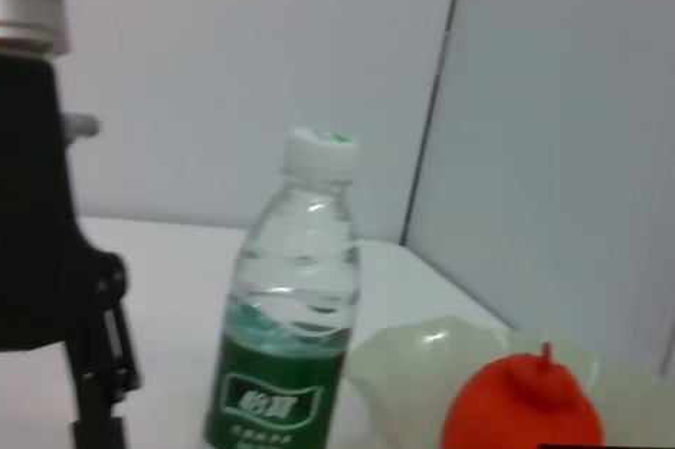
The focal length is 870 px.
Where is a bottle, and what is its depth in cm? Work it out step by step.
Position in the image: (292, 298)
Opposite edges: (224, 314), (349, 338)
Apparent size = √((349 − 224)² + (338 − 314)²) = 127 px
Actual size ≈ 5.7 cm
Depth = focal length × actual size ÷ apparent size = 870 × 5.7 ÷ 127 = 39.0 cm
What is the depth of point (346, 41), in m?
0.848
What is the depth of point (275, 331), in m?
0.383
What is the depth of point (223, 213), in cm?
84.4
